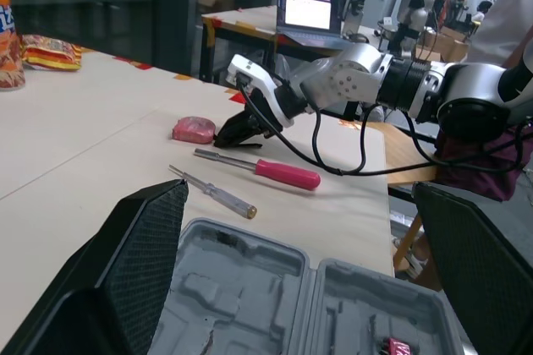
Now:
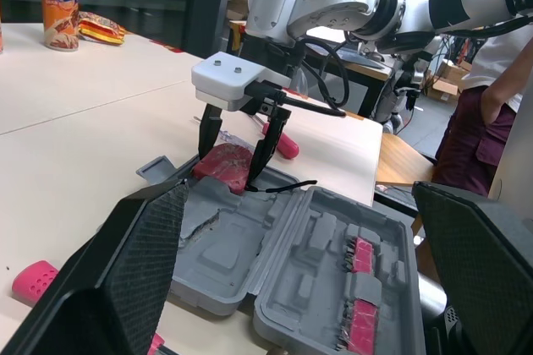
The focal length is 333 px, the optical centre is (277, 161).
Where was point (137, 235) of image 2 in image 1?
on the gripper
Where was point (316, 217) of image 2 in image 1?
[335, 310]
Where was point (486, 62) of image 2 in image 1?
[486, 45]
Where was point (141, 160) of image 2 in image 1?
hidden
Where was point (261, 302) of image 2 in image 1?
out of view
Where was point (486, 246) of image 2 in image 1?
on the gripper
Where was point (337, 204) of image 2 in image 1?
[356, 279]
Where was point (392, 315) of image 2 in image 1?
out of view
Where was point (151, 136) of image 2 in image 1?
hidden
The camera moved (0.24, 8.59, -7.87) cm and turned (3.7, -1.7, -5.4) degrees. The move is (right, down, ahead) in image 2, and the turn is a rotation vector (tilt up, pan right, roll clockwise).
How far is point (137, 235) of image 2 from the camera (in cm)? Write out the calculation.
Same point in image 1: it moves with the camera, so can't triangulate
Depth ≈ 6.6 cm
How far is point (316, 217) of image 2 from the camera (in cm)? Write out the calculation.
Same point in image 1: (335, 310)
Lens distortion: small
Corrected for the turn = (335, 310) rotated by (-3.7, 1.7, 5.4) degrees = (331, 343)
Parallax in y = 343 − 217 = 126 px
Pixels from centre = 343 − 161 = 182 px
Depth = (focal length × move down − pixels from centre × move ahead) / parallax = (333 × 8.59 − 182 × (-7.87)) / 126 = (2860.47 − (-1432.34)) / 126 = 4292.81 / 126 = 34.1 cm
